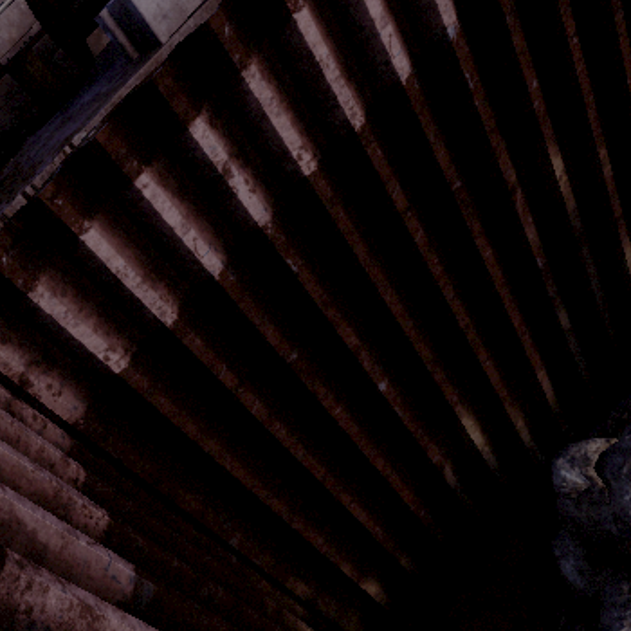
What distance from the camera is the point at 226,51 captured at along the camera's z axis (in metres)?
3.91

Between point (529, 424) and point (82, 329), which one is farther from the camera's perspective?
point (529, 424)

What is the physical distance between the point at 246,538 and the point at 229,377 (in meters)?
1.70

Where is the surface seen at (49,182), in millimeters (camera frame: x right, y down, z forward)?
(-1645, -807, 3474)

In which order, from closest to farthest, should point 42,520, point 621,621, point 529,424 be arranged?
point 42,520 < point 621,621 < point 529,424

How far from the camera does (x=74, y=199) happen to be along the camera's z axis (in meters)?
3.60

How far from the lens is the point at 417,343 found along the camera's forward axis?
221 inches

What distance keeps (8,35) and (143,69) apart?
2838mm

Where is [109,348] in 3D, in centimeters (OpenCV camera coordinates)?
(-147, 24, 392)

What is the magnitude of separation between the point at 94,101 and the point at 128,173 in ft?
3.34

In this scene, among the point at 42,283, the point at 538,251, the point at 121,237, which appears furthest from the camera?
the point at 538,251

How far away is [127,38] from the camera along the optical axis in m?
4.39

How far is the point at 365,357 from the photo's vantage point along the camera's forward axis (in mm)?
5311

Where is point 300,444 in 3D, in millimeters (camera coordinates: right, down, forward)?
(-157, 1188, 5178)

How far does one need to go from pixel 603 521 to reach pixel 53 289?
5079mm

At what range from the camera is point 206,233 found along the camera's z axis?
4204 mm

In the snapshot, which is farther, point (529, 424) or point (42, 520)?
point (529, 424)

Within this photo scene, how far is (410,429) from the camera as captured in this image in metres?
5.92

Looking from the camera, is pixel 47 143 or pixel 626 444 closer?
pixel 47 143

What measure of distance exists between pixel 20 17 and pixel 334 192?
3881 millimetres

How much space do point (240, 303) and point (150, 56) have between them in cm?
179

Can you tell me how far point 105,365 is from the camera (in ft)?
12.9

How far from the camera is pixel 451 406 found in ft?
20.2
